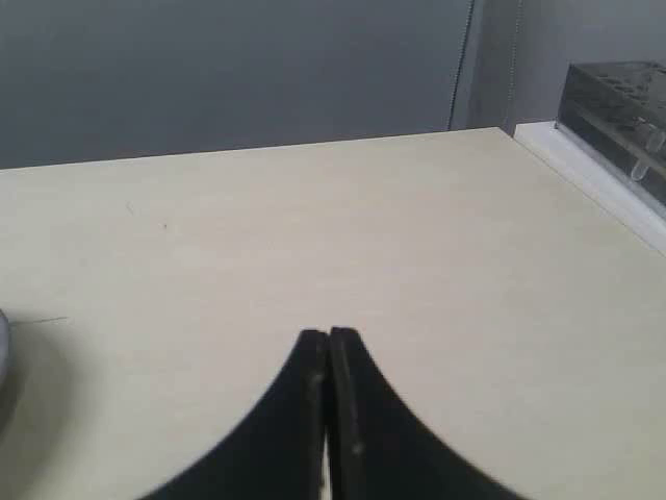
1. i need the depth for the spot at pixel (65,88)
31.4 inches
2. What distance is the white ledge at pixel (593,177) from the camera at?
22.0 inches
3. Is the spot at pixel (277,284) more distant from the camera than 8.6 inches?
yes
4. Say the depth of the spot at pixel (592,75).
23.7 inches
